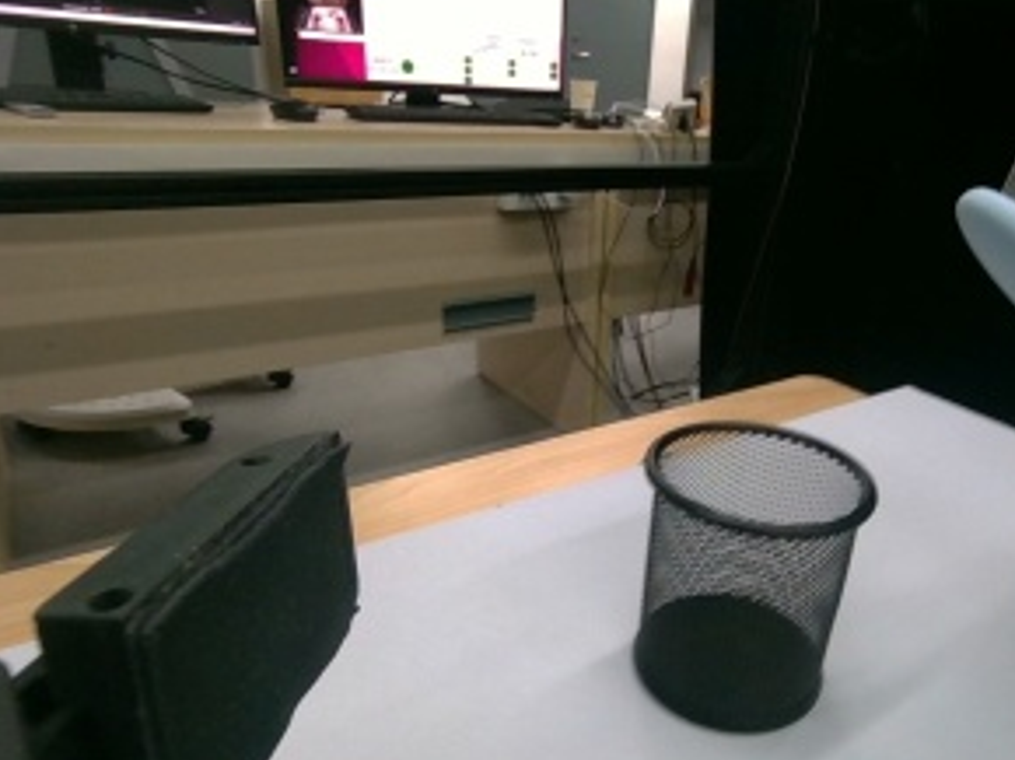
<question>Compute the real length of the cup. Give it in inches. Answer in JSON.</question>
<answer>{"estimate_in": 4.9}</answer>
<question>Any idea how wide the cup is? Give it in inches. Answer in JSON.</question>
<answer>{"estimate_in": 3.0}</answer>
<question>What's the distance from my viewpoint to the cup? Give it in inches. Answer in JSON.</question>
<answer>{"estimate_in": 10.6}</answer>
